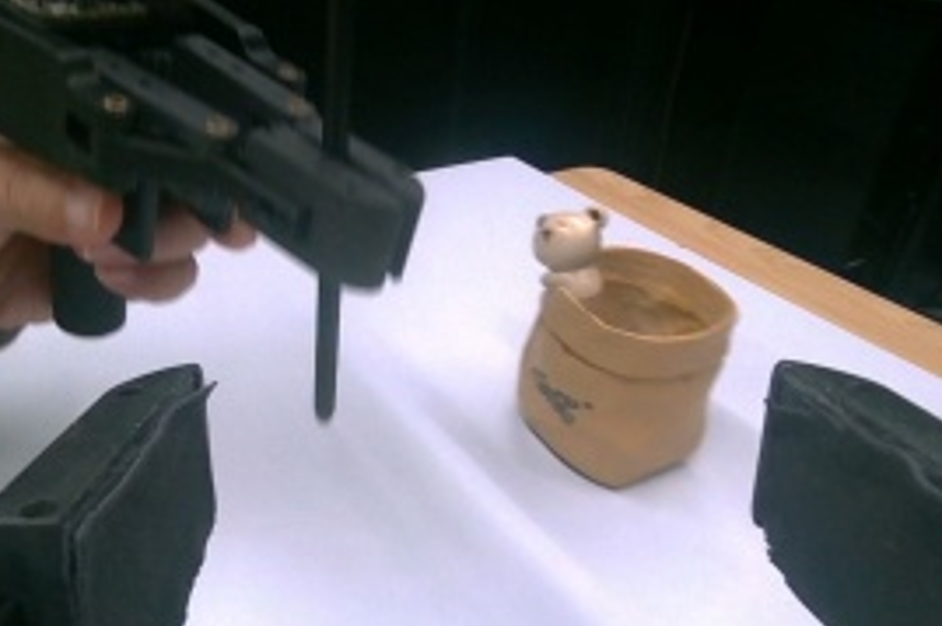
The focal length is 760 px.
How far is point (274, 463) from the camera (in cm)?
32.8
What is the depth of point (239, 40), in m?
0.217
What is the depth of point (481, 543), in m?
0.294
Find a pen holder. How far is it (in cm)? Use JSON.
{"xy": [625, 347], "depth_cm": 28.3}
